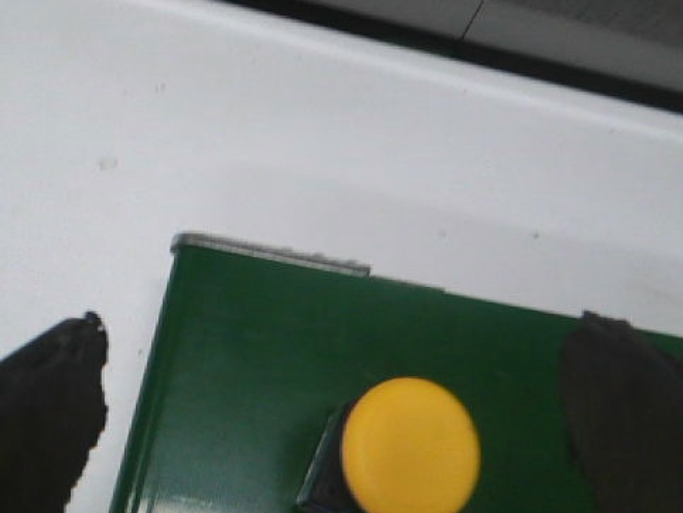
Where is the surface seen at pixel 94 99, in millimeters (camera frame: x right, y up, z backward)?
(-128, 81, -354)

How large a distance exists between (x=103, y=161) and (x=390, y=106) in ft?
0.522

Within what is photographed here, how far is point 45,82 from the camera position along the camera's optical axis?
35.2 cm

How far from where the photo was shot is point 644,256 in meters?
0.390

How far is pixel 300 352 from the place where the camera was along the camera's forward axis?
26.0 centimetres

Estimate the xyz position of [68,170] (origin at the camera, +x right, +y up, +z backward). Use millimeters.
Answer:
(-133, 42, -337)

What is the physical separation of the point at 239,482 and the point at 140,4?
268 millimetres

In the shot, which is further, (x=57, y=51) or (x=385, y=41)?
(x=385, y=41)

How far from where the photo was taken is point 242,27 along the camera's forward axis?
38.8 centimetres

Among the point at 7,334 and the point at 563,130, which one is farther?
the point at 563,130

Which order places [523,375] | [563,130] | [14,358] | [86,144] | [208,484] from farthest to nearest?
[563,130]
[86,144]
[523,375]
[208,484]
[14,358]

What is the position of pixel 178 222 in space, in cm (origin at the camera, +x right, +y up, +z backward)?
(-8.0, 1.7, -34.0)

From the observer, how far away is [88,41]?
1.199 ft

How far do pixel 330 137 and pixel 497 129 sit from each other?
101 mm

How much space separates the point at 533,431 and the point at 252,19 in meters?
0.268

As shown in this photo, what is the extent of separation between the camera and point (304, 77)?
15.20 inches

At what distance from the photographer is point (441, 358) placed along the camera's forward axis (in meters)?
0.271

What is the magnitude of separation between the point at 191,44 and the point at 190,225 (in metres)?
0.109

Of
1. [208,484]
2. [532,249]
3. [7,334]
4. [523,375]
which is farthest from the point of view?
[532,249]

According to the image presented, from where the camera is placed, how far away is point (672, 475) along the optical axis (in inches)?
3.24

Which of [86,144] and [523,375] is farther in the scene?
[86,144]

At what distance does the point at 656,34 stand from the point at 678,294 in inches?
5.65

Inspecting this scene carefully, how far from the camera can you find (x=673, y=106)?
0.436 metres
